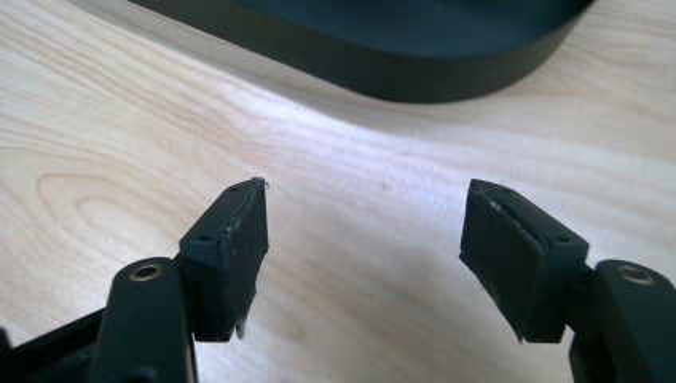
the point at 364,241 camera depth ... 13 centimetres
depth reading for the point at 444,106 ... 14 centimetres
Euclidean distance the point at 310,213 to the point at 126,61 ... 11 centimetres
depth of the point at 58,149 ... 15 centimetres
3D distance between the point at 364,241 and the point at 444,106 ... 7 centimetres
depth of the point at 310,213 ... 13 centimetres
